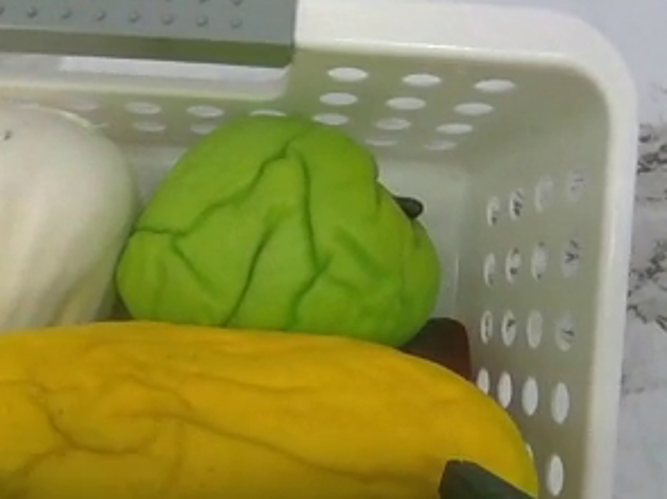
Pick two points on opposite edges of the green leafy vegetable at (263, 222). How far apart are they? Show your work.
Actual size ~ 6.4 cm
Edge pixels: (143, 210), (432, 240)
Size in the image = sqrt((432 - 143)**2 + (240 - 210)**2) = 291 px
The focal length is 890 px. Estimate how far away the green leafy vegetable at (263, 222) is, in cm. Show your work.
Depth = focal length * actual size / size in the image = 890 * 6.4 / 291 = 19.6 cm
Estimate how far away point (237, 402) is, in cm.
14.5
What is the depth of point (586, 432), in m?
0.168
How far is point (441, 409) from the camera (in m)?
0.149
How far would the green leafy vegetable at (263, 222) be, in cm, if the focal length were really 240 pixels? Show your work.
Depth = focal length * actual size / size in the image = 240 * 6.4 / 291 = 5.3 cm
